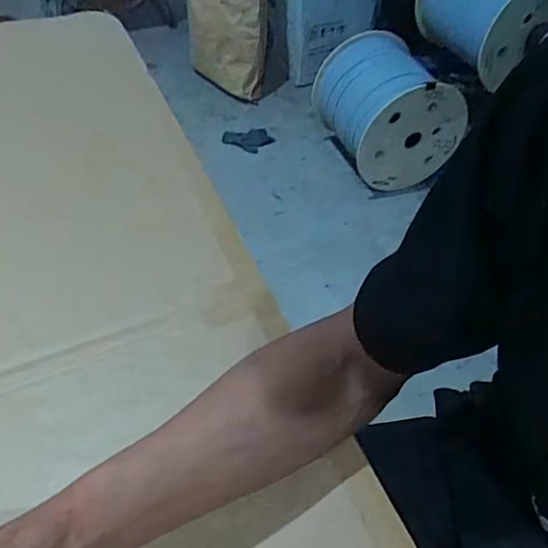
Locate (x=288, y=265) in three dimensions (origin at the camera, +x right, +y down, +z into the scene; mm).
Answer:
(39, -24, 1554)

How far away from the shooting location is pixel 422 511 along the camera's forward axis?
0.448 meters

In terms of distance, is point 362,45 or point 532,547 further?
point 362,45

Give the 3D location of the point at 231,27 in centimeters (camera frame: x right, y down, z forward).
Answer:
(-14.2, -81.8, 191.9)

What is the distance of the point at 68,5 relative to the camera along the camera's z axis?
2532 millimetres

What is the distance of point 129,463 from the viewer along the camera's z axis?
0.349m

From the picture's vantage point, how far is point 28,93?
38.69 inches

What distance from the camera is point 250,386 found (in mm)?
394

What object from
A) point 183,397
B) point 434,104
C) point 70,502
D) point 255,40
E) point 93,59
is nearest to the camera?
point 70,502

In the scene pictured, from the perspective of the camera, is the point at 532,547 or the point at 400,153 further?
the point at 400,153

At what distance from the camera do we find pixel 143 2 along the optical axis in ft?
8.478

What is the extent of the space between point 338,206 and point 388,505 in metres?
1.320

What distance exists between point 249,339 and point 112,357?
0.119 m

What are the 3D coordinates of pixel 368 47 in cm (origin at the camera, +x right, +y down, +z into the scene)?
(27.5, -66.2, 168.7)

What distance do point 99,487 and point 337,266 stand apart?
123.8cm

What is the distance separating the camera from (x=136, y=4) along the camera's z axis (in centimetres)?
259.2

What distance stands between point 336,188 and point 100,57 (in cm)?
89.9

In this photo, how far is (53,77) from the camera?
3.160 feet

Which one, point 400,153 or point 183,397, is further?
point 400,153

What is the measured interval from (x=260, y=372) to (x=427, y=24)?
5.165 feet

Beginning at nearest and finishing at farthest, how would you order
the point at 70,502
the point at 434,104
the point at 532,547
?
the point at 70,502
the point at 532,547
the point at 434,104

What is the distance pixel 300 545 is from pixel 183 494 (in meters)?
0.097

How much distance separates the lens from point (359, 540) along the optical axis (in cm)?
39.6
